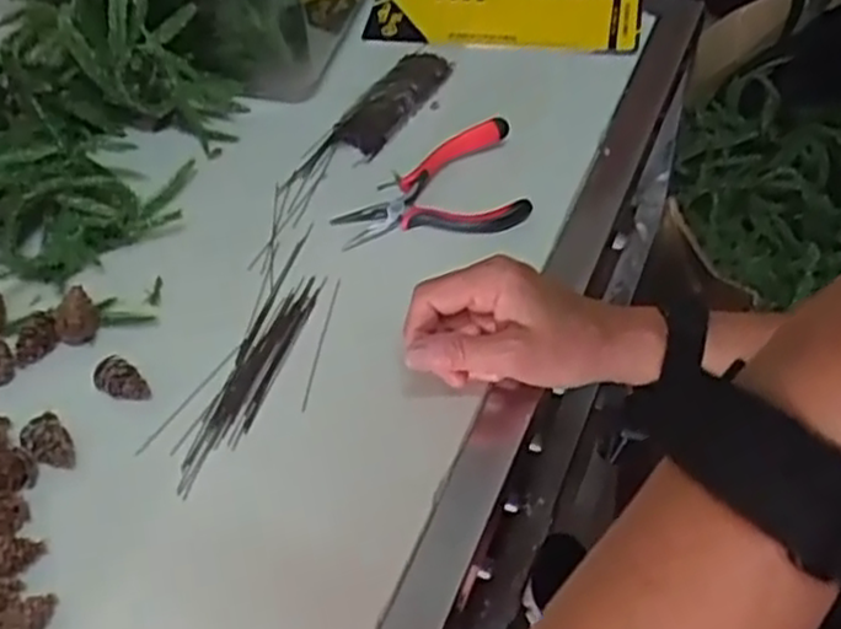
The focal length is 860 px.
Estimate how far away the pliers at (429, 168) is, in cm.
59.5
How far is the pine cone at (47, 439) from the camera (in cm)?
49.8
